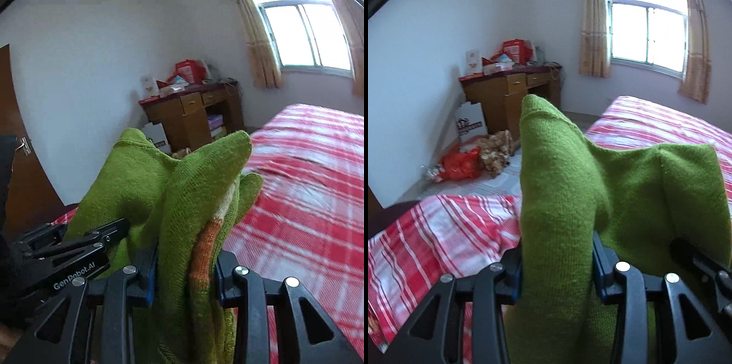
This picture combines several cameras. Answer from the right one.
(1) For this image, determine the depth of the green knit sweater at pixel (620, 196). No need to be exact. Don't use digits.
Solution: Fourteen centimetres
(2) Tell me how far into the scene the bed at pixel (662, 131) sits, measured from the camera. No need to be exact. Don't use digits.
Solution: Fifty-three centimetres
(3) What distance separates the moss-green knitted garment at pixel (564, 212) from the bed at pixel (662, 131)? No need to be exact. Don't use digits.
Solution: Sixty-five centimetres
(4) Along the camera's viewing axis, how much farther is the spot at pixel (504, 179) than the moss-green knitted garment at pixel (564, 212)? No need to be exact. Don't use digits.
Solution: One hundred twenty-one centimetres
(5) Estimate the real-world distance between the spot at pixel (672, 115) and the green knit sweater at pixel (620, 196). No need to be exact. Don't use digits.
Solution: One hundred four centimetres
